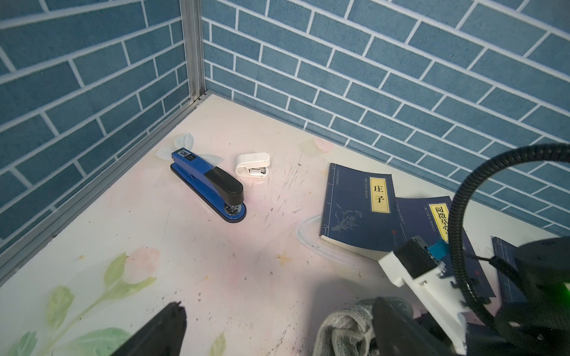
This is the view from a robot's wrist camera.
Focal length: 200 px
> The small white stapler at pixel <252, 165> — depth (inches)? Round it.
~14 inches
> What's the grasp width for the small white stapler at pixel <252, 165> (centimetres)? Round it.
~4 centimetres
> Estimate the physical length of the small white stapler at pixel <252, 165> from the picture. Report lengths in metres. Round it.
~0.06 metres
